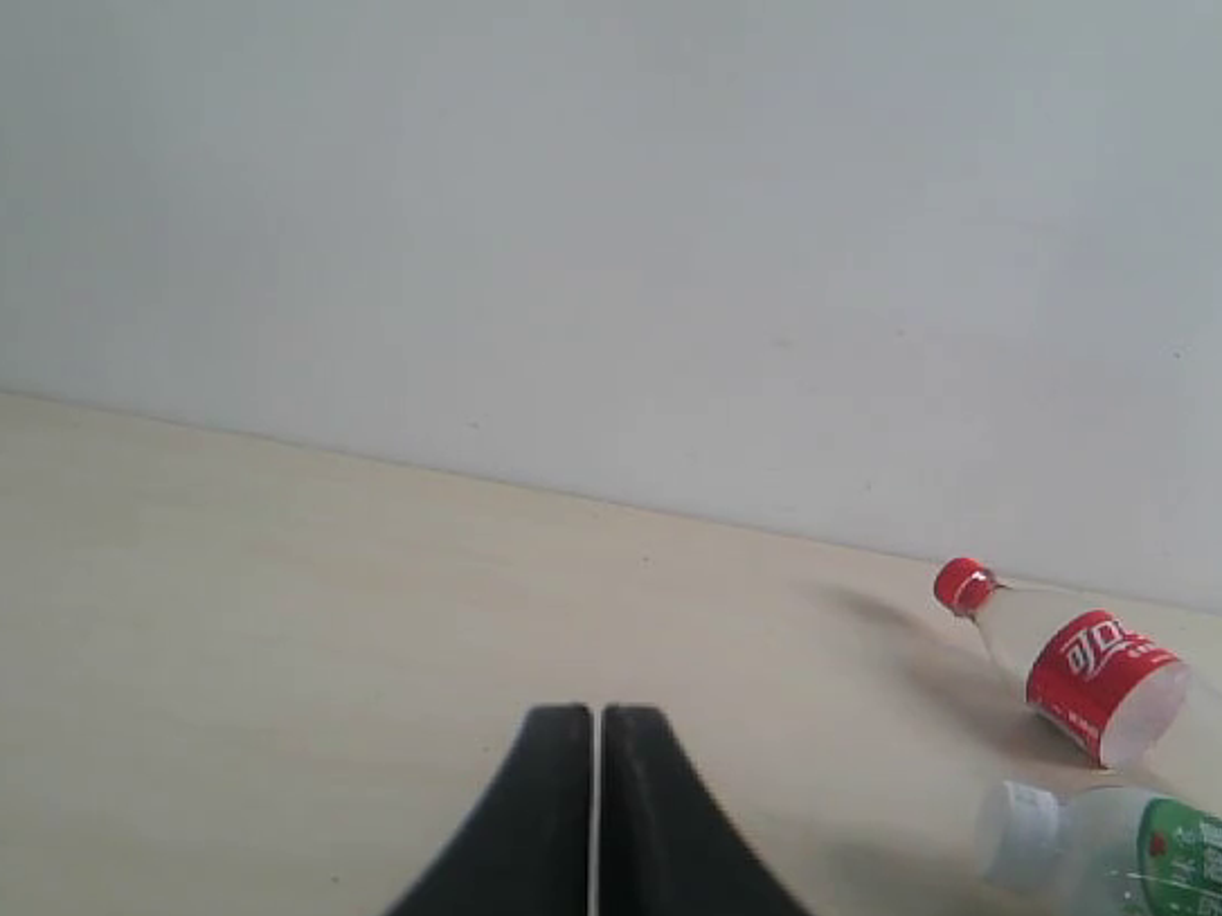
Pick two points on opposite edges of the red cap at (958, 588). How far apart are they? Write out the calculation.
Physical size ≈ 3.1 cm
Edges: (942, 605), (982, 565)
Size in the image = √((982 - 942)² + (605 - 565)²) = 57 px
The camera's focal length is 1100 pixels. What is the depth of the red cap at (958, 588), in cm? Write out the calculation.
Depth = focal length × physical size / size in the image = 1100 × 3.1 / 57 = 59.8 cm
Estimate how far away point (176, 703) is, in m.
0.450
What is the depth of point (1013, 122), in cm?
60.4
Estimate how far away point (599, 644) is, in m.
0.554
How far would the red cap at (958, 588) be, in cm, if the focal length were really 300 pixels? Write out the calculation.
Depth = focal length × physical size / size in the image = 300 × 3.1 / 57 = 16.3 cm
